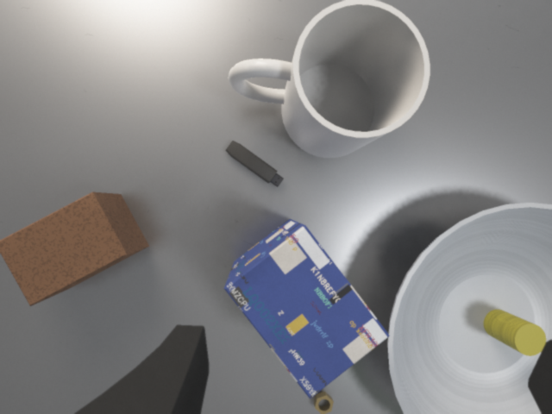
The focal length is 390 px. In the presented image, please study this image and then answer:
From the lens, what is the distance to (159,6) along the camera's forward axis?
0.29 metres

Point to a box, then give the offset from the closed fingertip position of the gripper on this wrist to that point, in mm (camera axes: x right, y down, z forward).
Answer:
(303, 306), offset (-7, 19, 113)

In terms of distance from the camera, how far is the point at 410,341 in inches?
11.27

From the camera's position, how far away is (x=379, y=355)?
299mm

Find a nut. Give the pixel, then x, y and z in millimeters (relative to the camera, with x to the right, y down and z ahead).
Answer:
[325, 408], at (37, 152, 293)

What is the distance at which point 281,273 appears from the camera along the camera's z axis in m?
0.20

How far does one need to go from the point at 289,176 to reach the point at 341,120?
5.8cm

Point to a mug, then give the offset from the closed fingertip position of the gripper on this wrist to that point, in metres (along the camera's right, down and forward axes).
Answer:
(345,78), offset (0.032, -0.129, 0.206)

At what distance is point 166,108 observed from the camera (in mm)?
289

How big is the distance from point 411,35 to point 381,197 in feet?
0.40

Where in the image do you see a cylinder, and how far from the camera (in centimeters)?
[515, 332], 26.3 centimeters

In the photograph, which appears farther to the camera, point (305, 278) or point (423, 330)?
point (423, 330)

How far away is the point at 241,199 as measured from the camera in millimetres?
292

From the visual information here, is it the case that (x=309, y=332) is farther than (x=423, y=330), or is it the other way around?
(x=423, y=330)

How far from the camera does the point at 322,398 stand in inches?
11.40

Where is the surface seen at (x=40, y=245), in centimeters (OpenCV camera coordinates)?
(-14.3, 2.3, 23.5)

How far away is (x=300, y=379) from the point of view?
7.82 inches

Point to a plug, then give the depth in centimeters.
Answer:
(254,163), 28.6 centimeters

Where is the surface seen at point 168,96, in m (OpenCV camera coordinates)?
(-0.080, -0.083, 0.289)

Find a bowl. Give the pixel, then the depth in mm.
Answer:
[456, 310], 297 mm

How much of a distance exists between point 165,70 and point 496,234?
0.893ft

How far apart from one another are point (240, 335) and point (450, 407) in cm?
16.4

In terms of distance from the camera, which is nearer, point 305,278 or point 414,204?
point 305,278
